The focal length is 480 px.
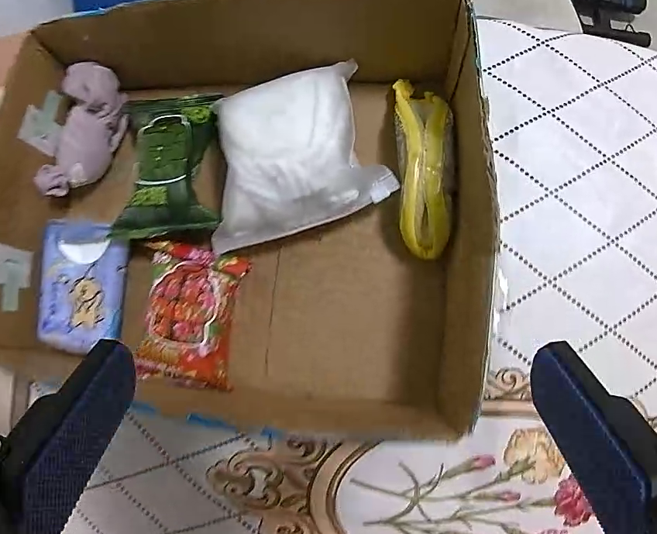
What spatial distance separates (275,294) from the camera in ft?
1.008

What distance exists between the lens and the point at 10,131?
269mm

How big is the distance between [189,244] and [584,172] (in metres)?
0.279

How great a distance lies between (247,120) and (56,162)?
158mm

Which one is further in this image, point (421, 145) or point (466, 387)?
point (421, 145)

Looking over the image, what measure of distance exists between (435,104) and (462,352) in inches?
5.89

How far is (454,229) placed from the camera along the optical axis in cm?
27.1

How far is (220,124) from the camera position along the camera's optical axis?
0.281 m

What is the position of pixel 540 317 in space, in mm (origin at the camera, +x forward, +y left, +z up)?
(288, -137, -36)

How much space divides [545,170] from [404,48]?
129 mm

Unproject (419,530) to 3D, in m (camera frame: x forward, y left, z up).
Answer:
(0.277, -0.058, -0.177)

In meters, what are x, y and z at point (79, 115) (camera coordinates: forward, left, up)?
(0.300, 0.183, 0.104)

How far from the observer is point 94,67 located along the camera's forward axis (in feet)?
0.952

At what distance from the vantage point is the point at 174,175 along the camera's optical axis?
0.922ft

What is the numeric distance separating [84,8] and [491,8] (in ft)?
2.208

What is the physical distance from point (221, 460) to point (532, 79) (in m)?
0.352

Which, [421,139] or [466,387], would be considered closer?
[466,387]

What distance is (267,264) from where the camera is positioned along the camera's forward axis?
1.028 ft

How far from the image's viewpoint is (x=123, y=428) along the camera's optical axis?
313mm

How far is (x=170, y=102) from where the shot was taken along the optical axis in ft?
1.030
